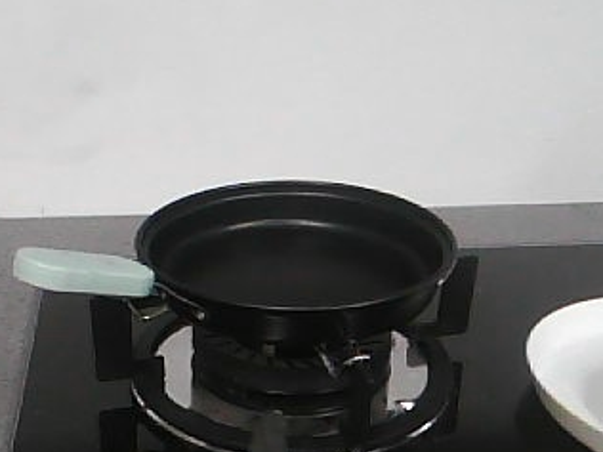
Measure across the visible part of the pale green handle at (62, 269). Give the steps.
True span ≈ 6.4 cm
Edges: (13, 265), (154, 279)
Span in the image = sqrt((154 - 13)^2 + (279 - 265)^2) = 142 px
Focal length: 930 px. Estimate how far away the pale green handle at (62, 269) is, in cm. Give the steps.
Distance = focal length * true span / span in the image = 930 * 6.4 / 142 = 41.9 cm
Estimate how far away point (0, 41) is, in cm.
68.7
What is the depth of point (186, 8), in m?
0.692
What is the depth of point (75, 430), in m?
0.481
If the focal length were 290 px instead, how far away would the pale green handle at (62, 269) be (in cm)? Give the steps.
Distance = focal length * true span / span in the image = 290 * 6.4 / 142 = 13.1 cm
